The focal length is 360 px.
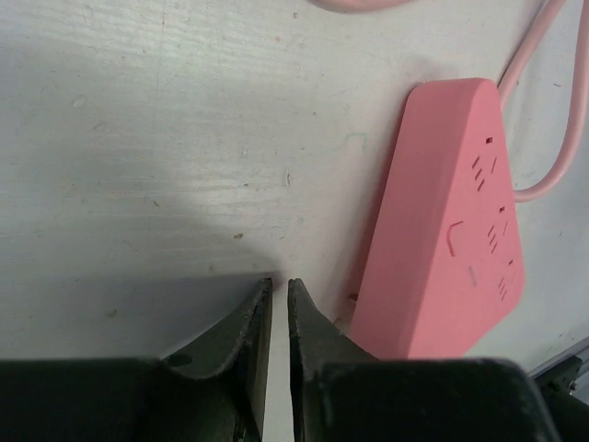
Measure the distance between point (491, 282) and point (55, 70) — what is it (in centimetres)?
20.0

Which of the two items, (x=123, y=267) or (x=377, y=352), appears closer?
(x=377, y=352)

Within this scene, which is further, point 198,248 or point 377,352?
point 198,248

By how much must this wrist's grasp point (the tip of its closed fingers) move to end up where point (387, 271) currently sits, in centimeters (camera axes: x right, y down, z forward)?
(4.5, -0.4, 0.3)

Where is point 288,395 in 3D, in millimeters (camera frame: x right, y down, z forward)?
(-6, 87, 181)

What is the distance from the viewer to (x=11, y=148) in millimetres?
92

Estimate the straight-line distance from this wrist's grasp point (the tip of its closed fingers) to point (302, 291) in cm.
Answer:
2.4

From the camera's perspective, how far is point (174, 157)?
0.115m

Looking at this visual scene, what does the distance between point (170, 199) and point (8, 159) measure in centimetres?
4.3

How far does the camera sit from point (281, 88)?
12.7 cm

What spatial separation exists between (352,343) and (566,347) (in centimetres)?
47.9

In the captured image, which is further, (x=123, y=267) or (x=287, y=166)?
(x=287, y=166)

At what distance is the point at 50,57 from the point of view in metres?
0.090

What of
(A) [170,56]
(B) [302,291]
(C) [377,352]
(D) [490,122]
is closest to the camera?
(C) [377,352]

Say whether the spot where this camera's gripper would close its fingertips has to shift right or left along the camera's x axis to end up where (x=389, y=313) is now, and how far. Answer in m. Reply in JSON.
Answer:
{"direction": "right", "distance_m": 0.045}

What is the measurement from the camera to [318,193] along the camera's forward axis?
0.151 m

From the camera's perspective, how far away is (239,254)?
139mm

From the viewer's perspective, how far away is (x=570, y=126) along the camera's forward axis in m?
0.195

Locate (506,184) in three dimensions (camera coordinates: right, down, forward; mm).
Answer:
(99, -19, 171)

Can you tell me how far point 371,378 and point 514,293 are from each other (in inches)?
8.47

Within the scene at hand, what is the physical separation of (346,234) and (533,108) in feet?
0.509

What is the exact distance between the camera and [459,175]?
0.139m

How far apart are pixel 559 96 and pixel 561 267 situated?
0.179 m

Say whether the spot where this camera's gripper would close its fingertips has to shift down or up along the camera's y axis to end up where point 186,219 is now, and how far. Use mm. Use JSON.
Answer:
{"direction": "up", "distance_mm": 26}

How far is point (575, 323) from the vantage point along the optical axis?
41.7 cm

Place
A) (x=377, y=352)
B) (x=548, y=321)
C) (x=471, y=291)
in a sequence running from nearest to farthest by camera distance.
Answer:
1. (x=377, y=352)
2. (x=471, y=291)
3. (x=548, y=321)

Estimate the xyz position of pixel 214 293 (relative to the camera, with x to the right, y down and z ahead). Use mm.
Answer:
(-33, 27, 139)
